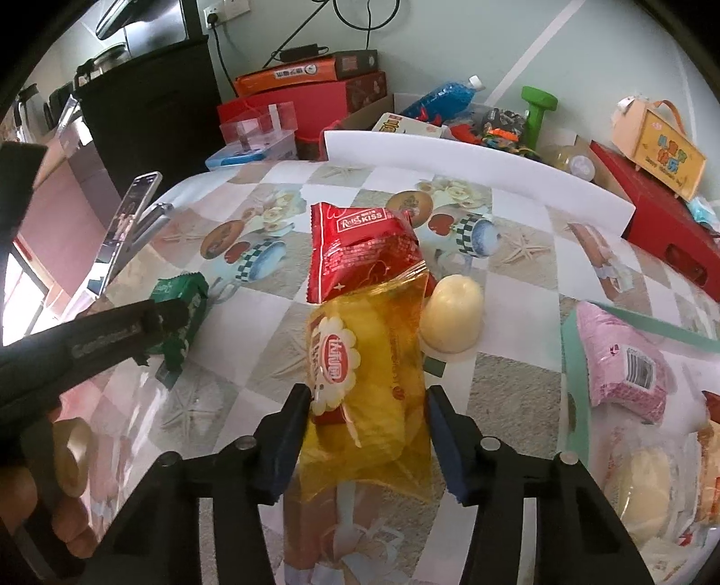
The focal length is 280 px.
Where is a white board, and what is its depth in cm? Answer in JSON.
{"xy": [472, 166], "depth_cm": 26.1}
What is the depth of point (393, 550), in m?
0.098
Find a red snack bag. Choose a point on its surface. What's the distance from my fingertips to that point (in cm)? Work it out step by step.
Where the fingertips would meet: at (366, 393), depth ≈ 12.9 cm
Red snack bag: at (360, 247), depth ≈ 14.1 cm
Ahead = object depth − fingertip depth = 14.1 − 12.9 = 1.2 cm
Right of the fingertips ≈ -0.3 cm
Down from the fingertips ≈ -7.3 cm
Straight-line distance = √(ahead² + right² + down²) = √(1.2² + (-0.3)² + (-7.3)²) = 7.4 cm
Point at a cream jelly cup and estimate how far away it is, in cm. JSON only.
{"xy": [452, 312], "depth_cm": 13.4}
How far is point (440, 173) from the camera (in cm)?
28.0
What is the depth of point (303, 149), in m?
0.435
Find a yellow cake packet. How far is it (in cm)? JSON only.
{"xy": [368, 382], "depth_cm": 9.7}
